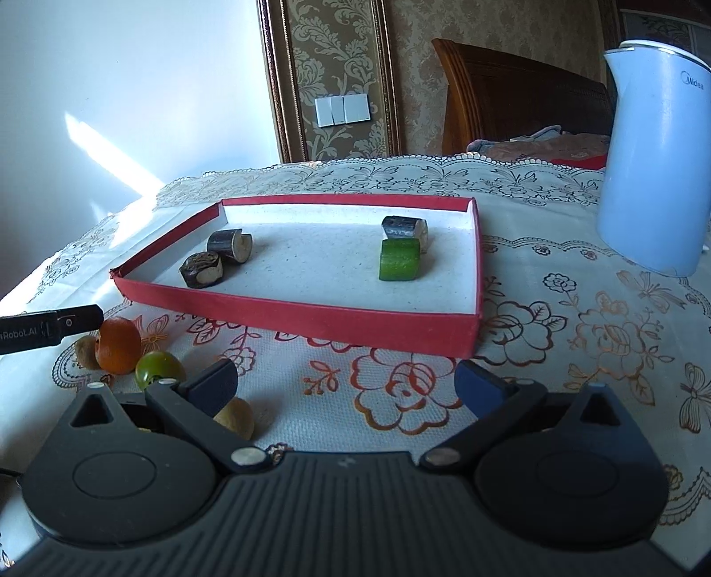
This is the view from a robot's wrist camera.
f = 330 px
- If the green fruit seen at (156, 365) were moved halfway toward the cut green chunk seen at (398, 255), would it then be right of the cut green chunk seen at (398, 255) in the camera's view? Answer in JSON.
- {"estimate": "no"}
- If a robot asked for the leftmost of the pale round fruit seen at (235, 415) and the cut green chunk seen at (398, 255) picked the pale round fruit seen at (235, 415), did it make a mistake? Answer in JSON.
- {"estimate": "no"}
